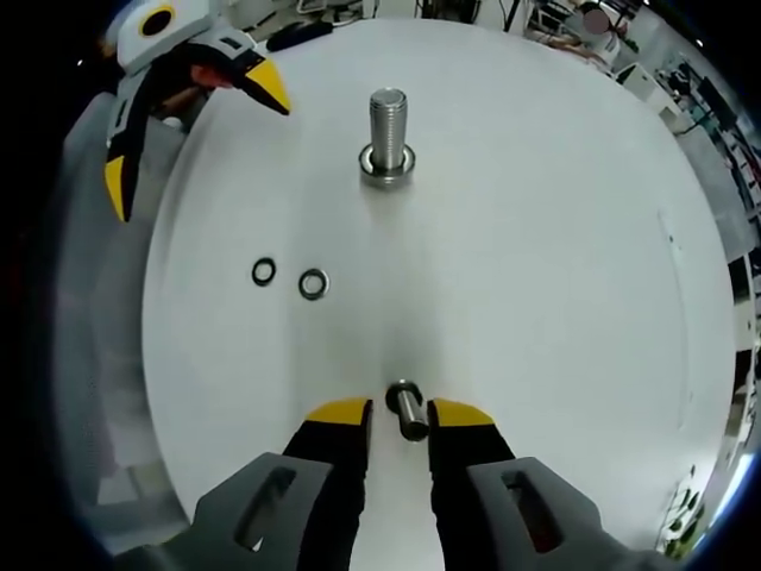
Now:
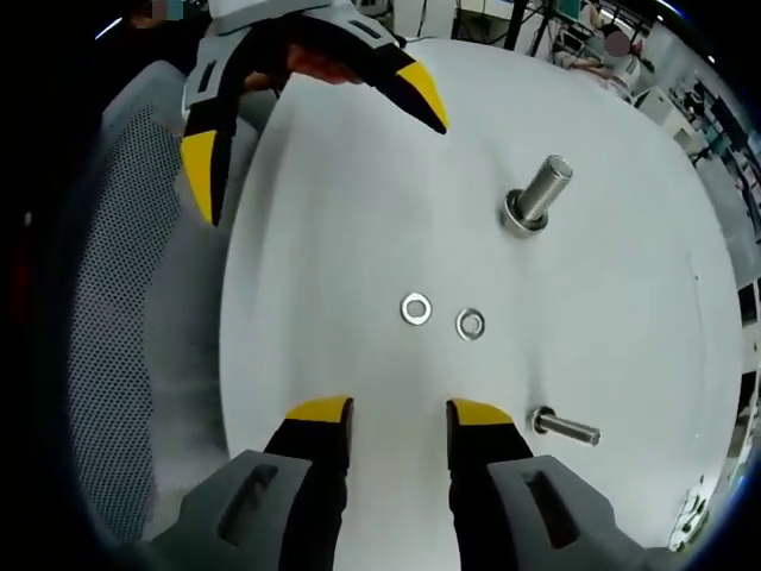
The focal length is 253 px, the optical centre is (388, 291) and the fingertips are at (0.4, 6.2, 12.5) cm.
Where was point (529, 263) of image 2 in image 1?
[401, 221]
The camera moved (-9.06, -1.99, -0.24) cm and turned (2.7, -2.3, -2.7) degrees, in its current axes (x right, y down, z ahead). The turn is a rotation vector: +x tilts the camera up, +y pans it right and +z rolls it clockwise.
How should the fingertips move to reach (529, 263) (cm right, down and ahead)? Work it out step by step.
Same point in image 1: (401, 221)
Lens distortion: too large to triangulate
Depth by eye ≈ 16.4 cm
Right of the camera ≈ 10.3 cm
Down from the camera ≈ -2.0 cm
Offset = (right, down, depth) - fingertips = (10.3, -2.0, 16.4) - (0.4, 6.2, 12.5) = (9.9, -8.2, 3.9) cm
If I closed now, would that point be between the fingertips? no
